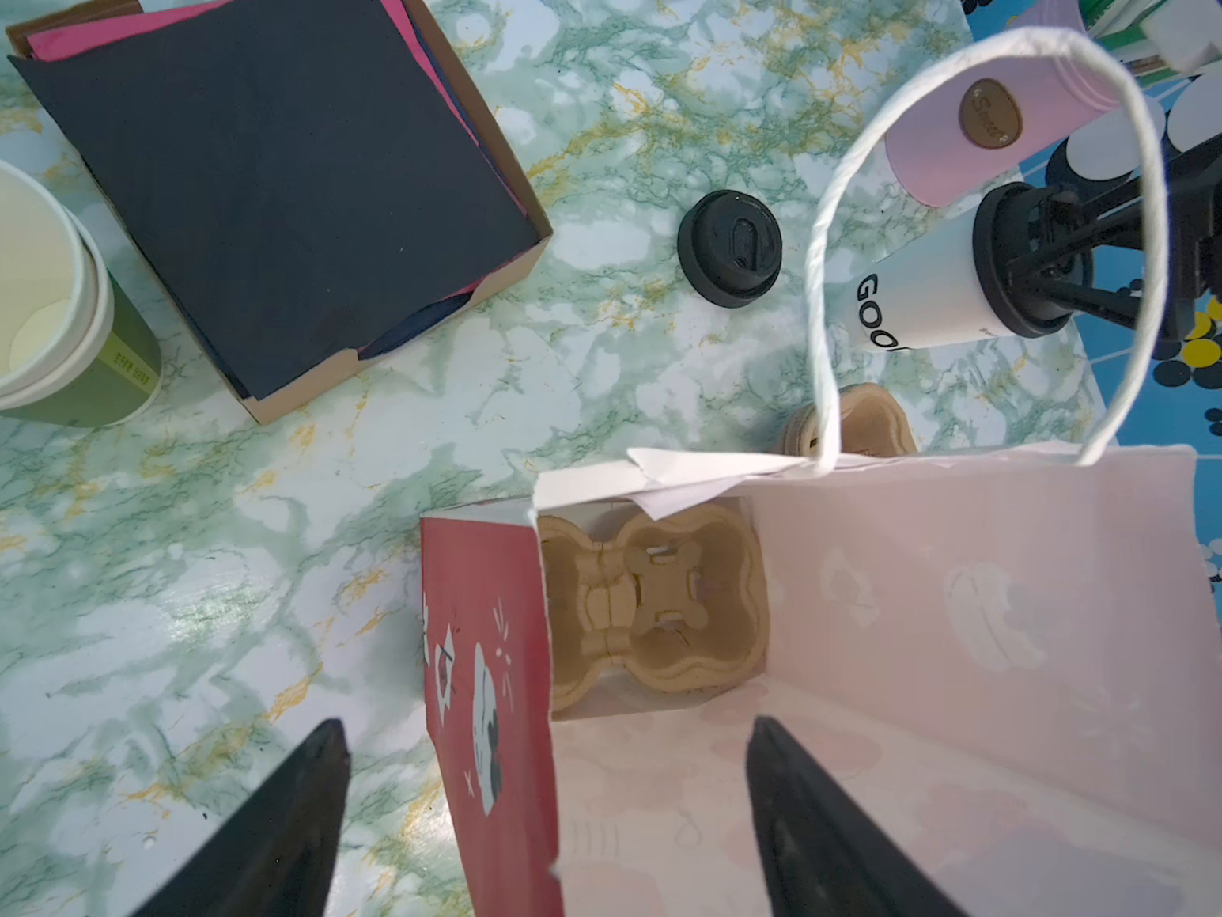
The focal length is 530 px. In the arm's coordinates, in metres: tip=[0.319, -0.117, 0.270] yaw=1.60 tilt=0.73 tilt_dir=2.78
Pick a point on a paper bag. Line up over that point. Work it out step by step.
Paper bag: pixel (945, 658)
Spot straight below the gripper: (531, 740)
Gap right in the picture ≈ 0.217 m
Gap up in the picture ≈ -0.009 m (measured parallel to the ground, though from here the point appears above the landing spot)
Picture right, in the arm's axes = (cos(yaw), sin(yaw)) = (cos(1.60), sin(1.60)) = (-0.029, 1.000)
Picture up, in the arm's axes = (-sin(yaw), cos(yaw)) = (-1.000, -0.029)
Move = gap right · picture right + gap up · picture up = 0.217 · (-0.029, 1.000) + (-0.009) · (-1.000, -0.029) = (0.003, 0.217) m
Target = tip + move = (0.319, -0.117) + (0.003, 0.217) = (0.322, 0.100) m
Length of the move = √(0.003² + 0.217²) = 0.217 m
Already lined up (within 0.02 m)? 0.217 ≥ 0.02, so no
